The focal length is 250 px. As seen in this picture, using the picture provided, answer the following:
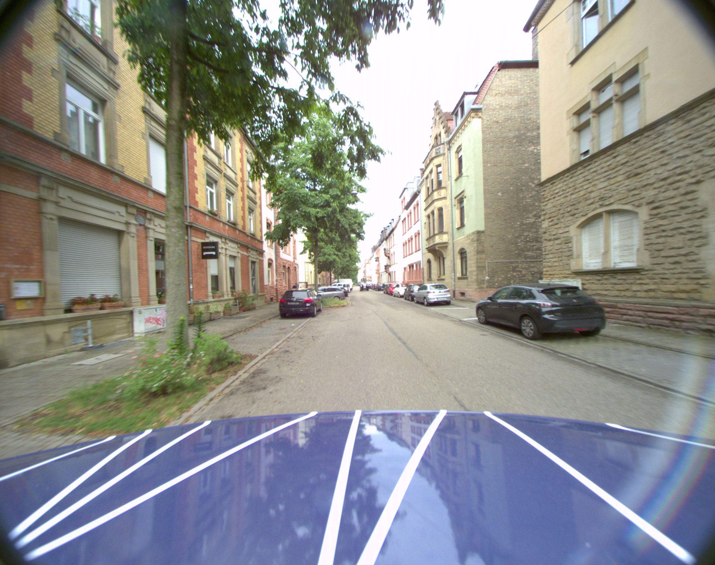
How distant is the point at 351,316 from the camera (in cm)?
1300

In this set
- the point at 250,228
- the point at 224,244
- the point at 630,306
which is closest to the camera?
the point at 630,306

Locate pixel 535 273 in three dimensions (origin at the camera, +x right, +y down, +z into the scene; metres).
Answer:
(11.17, -0.74, 15.88)

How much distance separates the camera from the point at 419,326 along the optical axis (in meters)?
9.93

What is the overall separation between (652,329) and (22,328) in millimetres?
14796

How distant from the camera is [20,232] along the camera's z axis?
17.7 feet

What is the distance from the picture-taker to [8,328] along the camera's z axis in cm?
508

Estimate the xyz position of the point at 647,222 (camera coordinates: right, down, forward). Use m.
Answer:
(7.68, -1.68, 6.68)

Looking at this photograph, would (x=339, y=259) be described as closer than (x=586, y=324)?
No

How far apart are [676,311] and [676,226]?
2.06 m

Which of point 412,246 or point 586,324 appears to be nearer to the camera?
point 586,324

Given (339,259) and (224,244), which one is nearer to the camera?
(224,244)

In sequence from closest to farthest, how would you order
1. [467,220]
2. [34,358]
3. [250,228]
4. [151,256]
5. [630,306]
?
[34,358] < [630,306] < [151,256] < [467,220] < [250,228]

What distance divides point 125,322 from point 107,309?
77 cm

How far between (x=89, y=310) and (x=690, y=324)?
14866 mm

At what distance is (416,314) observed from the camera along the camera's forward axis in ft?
45.0

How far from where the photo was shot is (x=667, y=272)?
6.27 meters

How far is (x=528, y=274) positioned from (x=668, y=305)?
1005 cm

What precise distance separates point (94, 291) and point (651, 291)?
1519 centimetres

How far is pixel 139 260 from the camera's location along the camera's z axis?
837 cm

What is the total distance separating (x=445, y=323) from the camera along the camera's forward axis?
10532 millimetres

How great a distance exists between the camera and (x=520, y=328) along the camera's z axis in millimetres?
6854

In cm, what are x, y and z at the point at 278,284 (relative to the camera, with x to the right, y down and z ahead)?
(-745, -12, 2321)
